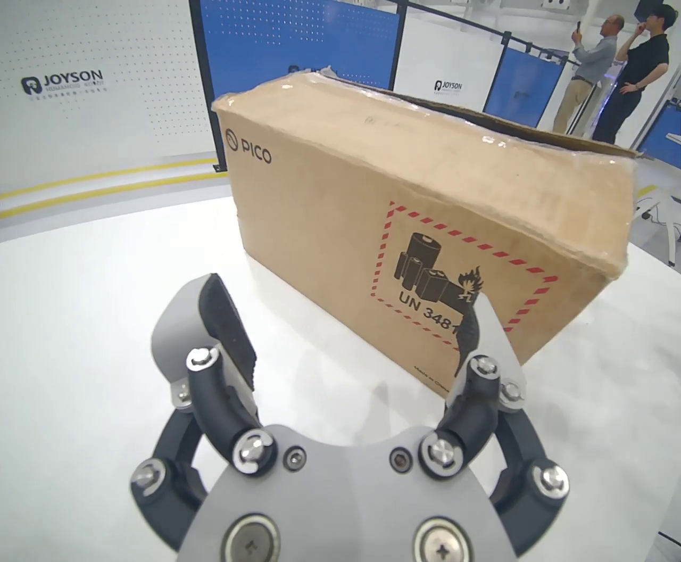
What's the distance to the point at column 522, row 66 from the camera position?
About 2.67 metres.
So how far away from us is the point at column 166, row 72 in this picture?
About 1.40 metres.
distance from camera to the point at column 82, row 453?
About 0.16 metres.
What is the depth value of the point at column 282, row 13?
About 1.48 metres.
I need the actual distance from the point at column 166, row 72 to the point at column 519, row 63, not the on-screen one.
About 3.44 metres.
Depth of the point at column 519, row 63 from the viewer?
About 2.61 metres.
